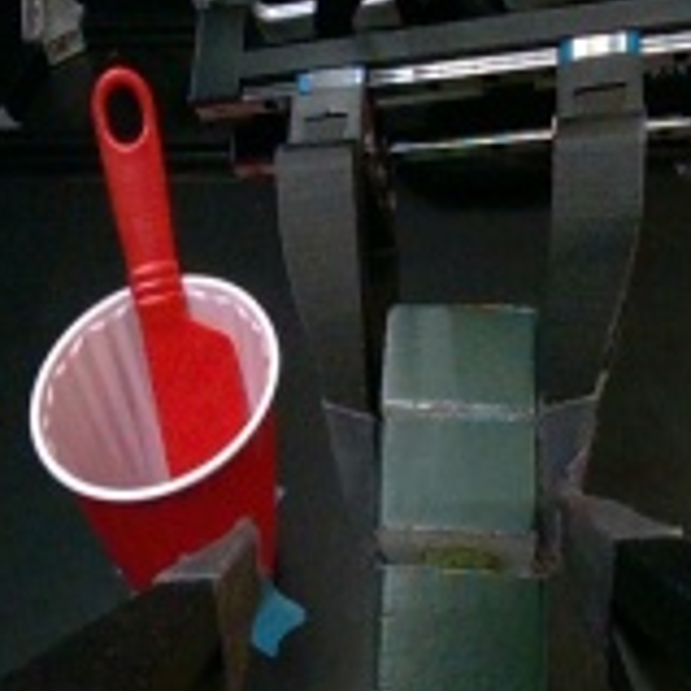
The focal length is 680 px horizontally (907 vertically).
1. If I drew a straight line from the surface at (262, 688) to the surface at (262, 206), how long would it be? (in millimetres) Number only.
311
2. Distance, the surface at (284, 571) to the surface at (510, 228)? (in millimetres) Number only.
262
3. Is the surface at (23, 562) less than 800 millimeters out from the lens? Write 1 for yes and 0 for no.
1
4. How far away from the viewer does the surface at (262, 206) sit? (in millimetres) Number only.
551
